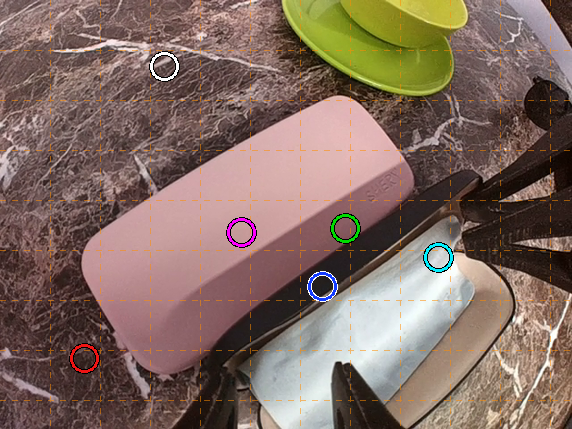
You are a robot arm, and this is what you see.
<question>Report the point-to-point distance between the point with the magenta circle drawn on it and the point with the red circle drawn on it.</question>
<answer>around 0.109 m</answer>
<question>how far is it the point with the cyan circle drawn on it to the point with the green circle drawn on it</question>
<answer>around 0.058 m</answer>
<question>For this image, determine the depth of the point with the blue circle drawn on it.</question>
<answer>around 0.100 m</answer>
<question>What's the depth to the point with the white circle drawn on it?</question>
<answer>around 0.174 m</answer>
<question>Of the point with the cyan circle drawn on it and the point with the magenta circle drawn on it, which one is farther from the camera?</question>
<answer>the point with the cyan circle drawn on it</answer>
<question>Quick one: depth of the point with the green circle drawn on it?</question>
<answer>around 0.136 m</answer>
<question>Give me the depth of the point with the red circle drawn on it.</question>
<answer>around 0.125 m</answer>
